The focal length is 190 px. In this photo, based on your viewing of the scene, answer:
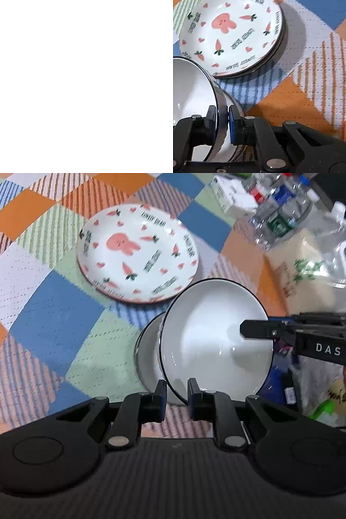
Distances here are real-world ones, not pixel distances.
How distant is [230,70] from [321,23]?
19.6cm

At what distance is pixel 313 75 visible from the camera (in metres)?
0.306

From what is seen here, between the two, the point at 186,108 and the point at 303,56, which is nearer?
the point at 186,108

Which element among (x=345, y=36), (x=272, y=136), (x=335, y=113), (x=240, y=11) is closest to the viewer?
(x=272, y=136)

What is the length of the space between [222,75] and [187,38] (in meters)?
0.126

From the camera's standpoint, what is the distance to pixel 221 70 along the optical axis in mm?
305

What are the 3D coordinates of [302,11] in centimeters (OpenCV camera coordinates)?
(9.2, -14.6, 34.6)

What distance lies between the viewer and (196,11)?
1.151 feet

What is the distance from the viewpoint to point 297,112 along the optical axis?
0.294m

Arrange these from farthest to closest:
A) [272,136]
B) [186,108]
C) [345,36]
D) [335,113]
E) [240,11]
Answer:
[240,11] > [345,36] > [335,113] > [186,108] > [272,136]

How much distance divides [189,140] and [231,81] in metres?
0.261

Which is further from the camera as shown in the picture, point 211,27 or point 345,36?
point 211,27

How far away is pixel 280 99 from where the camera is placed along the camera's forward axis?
0.307 m

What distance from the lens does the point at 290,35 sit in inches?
13.25

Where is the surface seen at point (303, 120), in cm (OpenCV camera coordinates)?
(7.2, 5.4, 28.8)

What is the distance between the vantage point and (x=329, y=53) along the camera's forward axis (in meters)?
0.310

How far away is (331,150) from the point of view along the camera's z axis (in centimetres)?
7.1

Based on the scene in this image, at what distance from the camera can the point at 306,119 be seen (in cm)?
28.7

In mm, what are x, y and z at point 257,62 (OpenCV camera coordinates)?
(-2, -36, 279)

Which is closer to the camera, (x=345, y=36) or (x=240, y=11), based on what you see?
(x=345, y=36)

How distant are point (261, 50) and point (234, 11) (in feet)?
0.386

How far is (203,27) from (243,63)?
0.131m

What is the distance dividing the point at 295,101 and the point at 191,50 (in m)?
0.213
